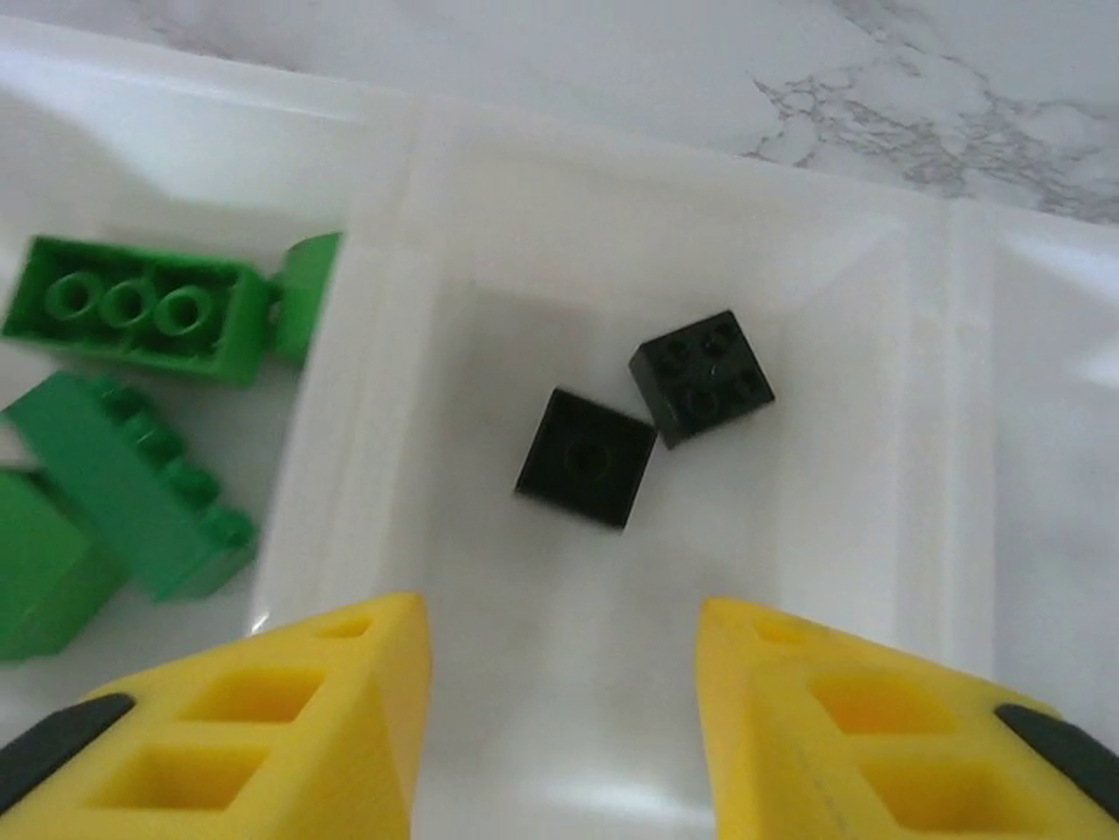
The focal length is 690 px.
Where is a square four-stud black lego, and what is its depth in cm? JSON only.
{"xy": [701, 380], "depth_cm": 20.4}
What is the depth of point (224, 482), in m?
0.203
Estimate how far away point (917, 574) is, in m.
0.139
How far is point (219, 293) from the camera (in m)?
0.191
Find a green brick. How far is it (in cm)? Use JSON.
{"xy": [95, 433], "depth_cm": 17.2}
